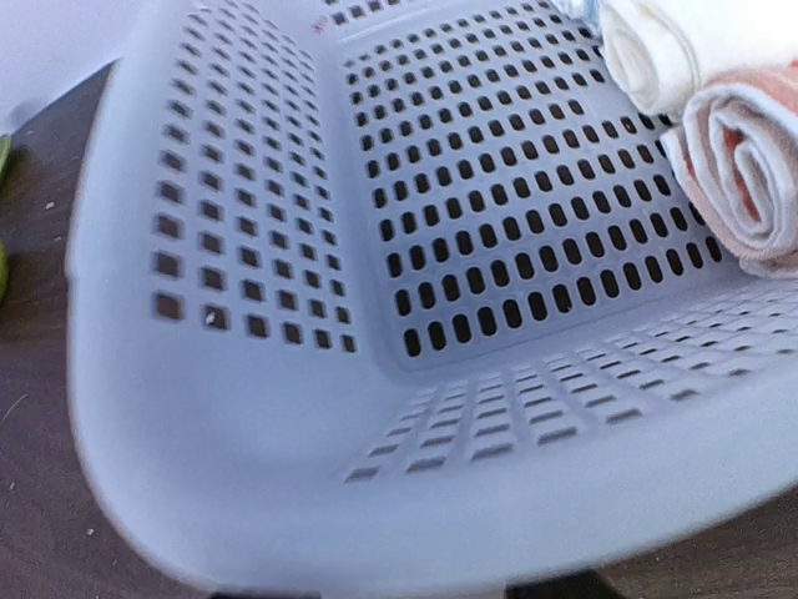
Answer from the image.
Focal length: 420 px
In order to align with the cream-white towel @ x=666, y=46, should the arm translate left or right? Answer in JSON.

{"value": "right"}

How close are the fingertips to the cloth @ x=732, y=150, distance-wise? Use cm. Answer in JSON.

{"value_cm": 14.3}

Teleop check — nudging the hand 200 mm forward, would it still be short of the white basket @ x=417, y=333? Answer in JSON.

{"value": false}

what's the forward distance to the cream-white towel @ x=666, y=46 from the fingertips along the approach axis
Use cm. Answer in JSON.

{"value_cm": 7.0}

